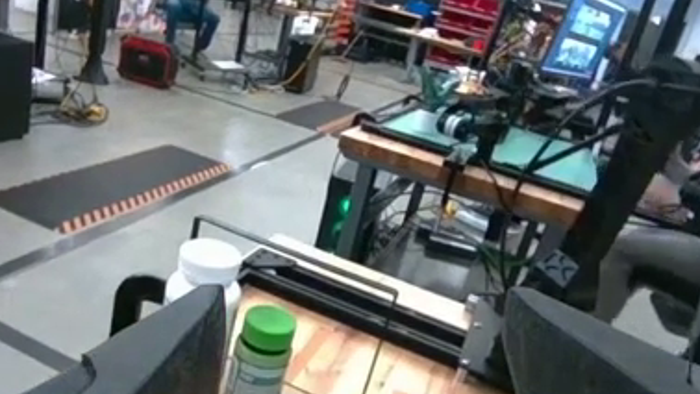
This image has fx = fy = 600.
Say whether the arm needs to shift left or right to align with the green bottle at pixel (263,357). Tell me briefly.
Relative to the end effector, the green bottle at pixel (263,357) falls on the left.
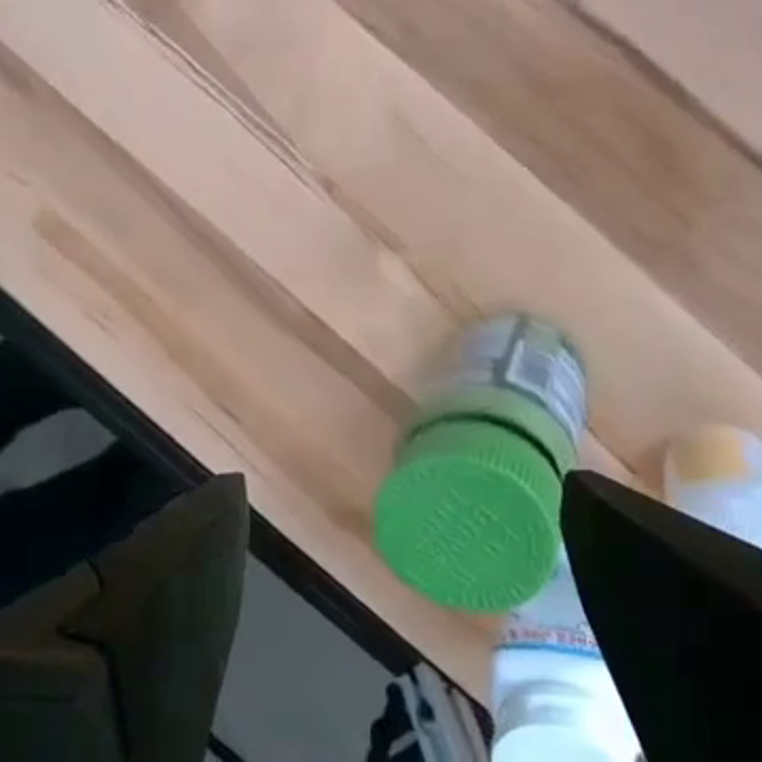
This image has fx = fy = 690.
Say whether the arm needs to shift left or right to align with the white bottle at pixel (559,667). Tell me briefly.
Relative to the end effector, the white bottle at pixel (559,667) falls on the right.
